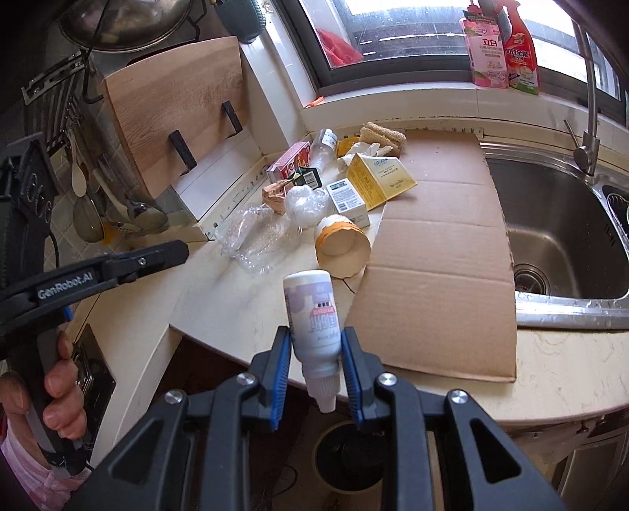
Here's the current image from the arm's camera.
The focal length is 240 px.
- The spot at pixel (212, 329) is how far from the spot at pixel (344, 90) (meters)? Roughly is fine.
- 0.67 meters
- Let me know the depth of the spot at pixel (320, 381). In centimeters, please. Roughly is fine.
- 11 centimeters
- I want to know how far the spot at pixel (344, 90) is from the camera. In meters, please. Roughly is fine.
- 0.54 meters
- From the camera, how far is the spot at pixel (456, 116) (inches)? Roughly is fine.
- 16 inches
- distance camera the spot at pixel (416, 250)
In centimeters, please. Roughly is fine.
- 25 centimeters
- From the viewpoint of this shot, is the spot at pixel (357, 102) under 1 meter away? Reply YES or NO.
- YES
